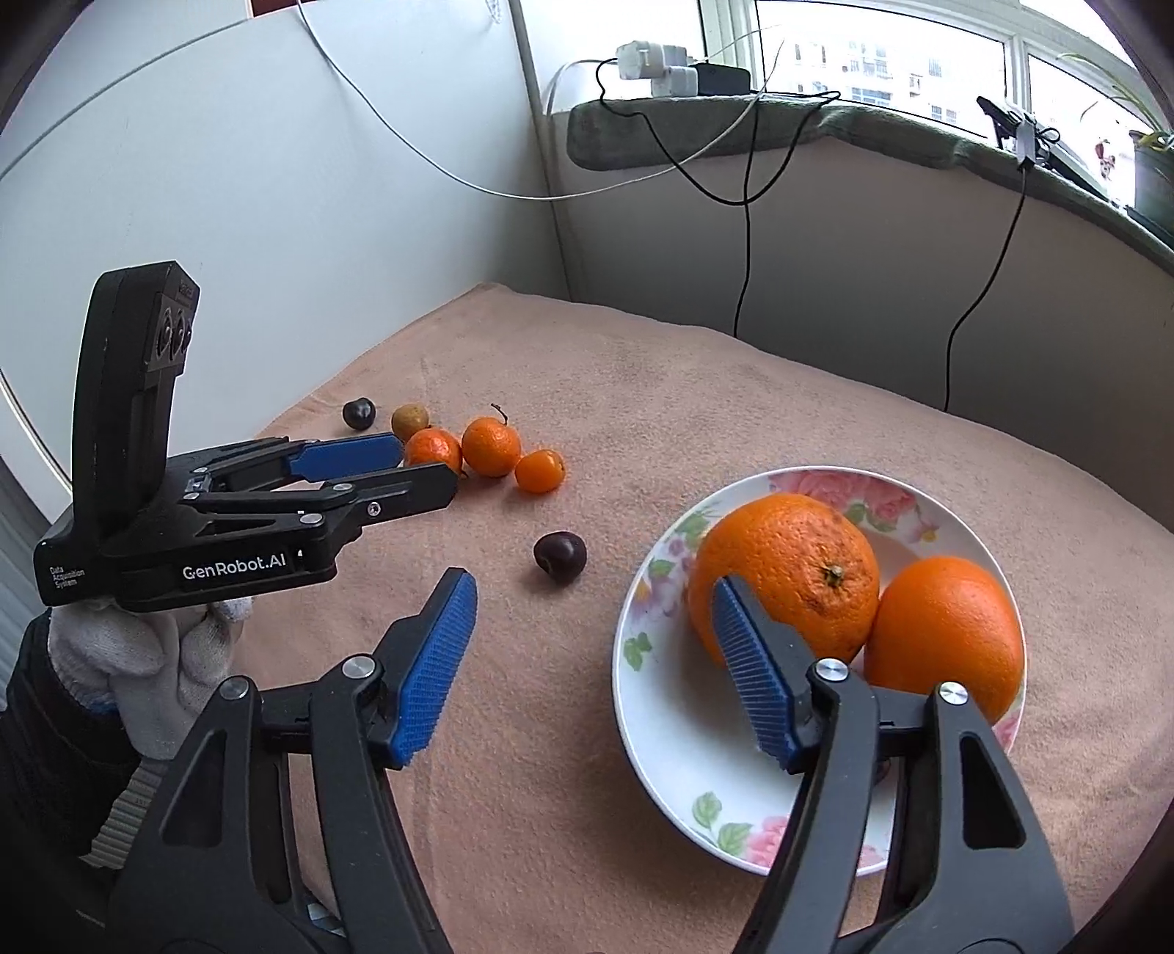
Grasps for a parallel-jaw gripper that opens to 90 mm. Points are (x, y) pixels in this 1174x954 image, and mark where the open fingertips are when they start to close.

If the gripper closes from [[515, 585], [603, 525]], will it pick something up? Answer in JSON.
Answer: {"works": true}

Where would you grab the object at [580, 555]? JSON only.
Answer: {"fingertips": [[560, 598], [562, 528]]}

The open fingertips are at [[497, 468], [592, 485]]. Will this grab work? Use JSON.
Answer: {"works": false, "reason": "blocked"}

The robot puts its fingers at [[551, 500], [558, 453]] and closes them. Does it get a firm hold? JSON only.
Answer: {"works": true}

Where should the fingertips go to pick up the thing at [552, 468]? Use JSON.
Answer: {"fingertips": [[501, 509], [580, 447]]}

